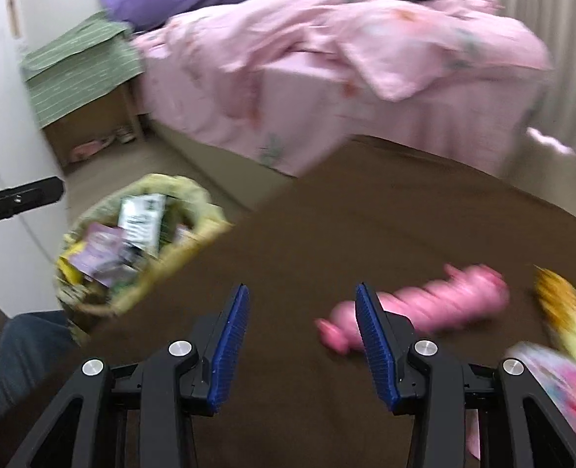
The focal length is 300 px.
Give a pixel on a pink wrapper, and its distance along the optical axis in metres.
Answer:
(439, 298), 0.205 metres

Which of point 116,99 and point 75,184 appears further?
point 116,99

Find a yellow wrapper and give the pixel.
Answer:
(562, 308)

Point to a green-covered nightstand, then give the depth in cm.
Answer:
(80, 67), 120.0 cm

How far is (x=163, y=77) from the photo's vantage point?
44.20 inches

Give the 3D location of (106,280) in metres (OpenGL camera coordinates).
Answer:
(-0.204, -0.054, -0.295)

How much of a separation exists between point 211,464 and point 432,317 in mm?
186

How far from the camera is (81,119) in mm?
1581

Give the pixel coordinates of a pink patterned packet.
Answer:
(571,396)

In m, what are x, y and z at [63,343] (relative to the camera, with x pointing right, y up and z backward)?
(-0.390, -0.195, -0.396)

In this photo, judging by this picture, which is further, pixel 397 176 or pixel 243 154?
pixel 243 154

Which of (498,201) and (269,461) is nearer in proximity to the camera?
(269,461)

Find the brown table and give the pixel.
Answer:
(399,205)

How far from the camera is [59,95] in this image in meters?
1.192

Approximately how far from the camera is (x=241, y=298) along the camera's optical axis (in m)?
0.110

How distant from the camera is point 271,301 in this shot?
0.241 m

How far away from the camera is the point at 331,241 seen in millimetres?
279

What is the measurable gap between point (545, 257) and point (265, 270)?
294mm

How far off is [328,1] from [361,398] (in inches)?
28.69

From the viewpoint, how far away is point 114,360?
0.671ft

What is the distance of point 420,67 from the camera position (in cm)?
32.3

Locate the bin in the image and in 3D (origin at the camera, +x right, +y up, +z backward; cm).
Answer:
(193, 192), at (-12.1, 5.2, -37.5)

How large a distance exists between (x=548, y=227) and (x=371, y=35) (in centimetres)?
35.0
